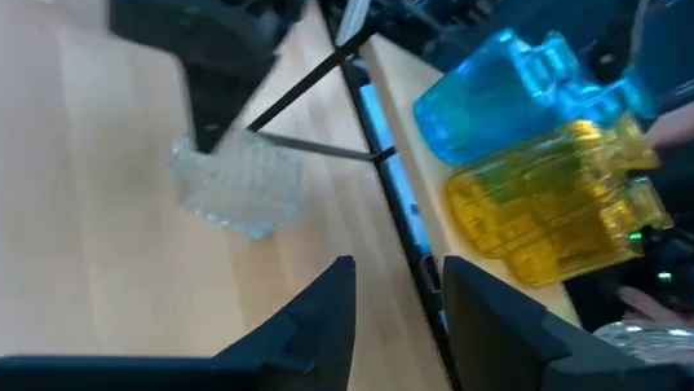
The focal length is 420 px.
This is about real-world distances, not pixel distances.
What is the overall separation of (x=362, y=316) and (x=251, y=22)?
29.6cm

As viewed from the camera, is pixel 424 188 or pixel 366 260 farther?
pixel 366 260

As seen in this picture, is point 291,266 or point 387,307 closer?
point 291,266

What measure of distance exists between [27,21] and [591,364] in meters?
0.35

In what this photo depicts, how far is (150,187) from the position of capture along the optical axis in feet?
0.94

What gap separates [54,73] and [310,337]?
0.29 meters

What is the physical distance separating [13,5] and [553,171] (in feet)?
1.14

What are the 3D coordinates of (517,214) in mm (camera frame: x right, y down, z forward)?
(101, 11, 244)

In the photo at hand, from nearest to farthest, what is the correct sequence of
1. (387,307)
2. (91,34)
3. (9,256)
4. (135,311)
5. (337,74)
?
(9,256) < (135,311) < (91,34) < (387,307) < (337,74)

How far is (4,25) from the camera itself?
0.856 ft

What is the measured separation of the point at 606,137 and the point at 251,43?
189mm

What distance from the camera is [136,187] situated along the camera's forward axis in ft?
0.91

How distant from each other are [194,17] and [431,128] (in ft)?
0.58

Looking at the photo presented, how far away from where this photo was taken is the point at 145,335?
24.2 cm

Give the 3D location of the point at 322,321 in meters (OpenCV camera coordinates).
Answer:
(-0.004, 0.021, 0.068)

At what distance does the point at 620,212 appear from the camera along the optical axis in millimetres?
213

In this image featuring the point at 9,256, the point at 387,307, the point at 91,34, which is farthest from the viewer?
the point at 387,307

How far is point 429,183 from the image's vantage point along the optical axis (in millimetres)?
262

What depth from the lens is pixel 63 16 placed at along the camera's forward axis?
294mm

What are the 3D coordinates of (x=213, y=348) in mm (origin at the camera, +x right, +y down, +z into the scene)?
(-85, 98, 269)

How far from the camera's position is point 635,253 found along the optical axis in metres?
0.21

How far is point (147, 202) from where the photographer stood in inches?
11.01
